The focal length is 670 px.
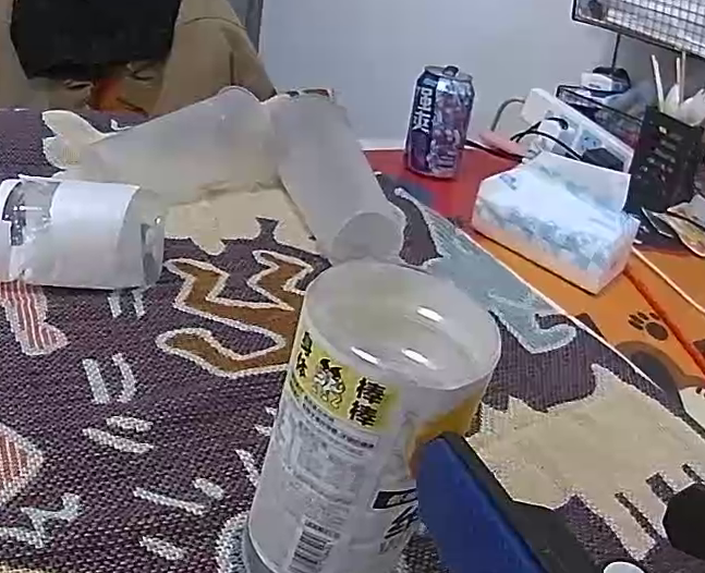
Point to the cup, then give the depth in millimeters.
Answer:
[356, 439], 190 millimeters

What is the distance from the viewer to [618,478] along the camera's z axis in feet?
1.17

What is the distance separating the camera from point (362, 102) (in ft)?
5.41

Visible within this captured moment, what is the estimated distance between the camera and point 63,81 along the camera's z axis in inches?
40.05

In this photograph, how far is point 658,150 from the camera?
795 millimetres

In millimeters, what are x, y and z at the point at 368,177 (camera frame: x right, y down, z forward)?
(15, -86, 535)

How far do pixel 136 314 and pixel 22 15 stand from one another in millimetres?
836

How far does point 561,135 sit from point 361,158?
426mm

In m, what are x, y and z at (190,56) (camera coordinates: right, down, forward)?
(-0.240, -0.359, 0.978)

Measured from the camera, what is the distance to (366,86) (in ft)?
5.32

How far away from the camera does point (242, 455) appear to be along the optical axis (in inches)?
12.46

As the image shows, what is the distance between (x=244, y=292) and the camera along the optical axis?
445mm

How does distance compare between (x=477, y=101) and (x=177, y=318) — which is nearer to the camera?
(x=177, y=318)

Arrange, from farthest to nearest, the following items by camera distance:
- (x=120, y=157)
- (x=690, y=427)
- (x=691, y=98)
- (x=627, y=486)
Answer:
(x=691, y=98) → (x=120, y=157) → (x=690, y=427) → (x=627, y=486)

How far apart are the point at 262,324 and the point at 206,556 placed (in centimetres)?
18.1

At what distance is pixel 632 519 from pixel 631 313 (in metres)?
0.26

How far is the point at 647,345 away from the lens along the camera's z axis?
516 mm

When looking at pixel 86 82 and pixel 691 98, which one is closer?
pixel 691 98
